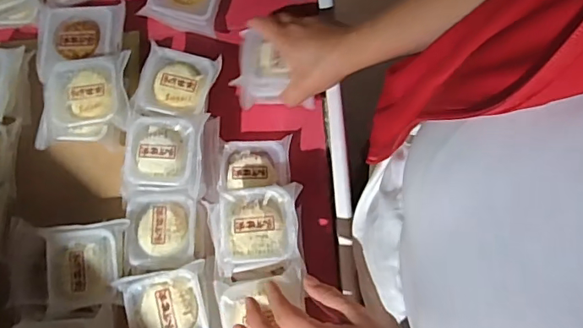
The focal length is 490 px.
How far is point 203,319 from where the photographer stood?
0.510m

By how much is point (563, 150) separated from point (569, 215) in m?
0.028

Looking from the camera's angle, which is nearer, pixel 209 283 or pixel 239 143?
pixel 209 283

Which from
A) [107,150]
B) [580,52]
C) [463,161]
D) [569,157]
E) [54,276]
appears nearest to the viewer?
[580,52]

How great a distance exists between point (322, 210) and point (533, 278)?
1.343ft

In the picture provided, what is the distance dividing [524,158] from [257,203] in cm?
34.0

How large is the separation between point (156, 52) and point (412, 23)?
0.998 ft

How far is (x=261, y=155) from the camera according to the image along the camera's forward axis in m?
0.605

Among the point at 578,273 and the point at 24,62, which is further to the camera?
the point at 24,62

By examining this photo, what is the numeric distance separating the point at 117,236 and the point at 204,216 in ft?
0.337

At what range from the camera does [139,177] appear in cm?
55.8

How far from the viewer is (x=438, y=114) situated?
26.8cm

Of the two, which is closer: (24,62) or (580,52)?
(580,52)

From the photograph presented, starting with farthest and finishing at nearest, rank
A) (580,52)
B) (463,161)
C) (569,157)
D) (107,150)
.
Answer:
(107,150), (463,161), (569,157), (580,52)

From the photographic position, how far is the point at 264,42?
58.7 centimetres

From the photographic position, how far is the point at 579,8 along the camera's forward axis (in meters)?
0.219

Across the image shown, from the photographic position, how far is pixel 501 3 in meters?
0.306

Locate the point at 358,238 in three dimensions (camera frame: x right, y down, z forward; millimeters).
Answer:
(72, 80, 530)

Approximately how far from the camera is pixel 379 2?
1.877 meters

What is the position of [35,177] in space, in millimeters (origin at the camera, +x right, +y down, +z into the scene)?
(-330, 18, 622)

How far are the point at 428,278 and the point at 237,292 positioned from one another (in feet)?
0.973

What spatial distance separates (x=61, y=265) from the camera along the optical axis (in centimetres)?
53.4

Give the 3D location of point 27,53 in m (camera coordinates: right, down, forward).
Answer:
(-0.338, -0.141, 0.617)
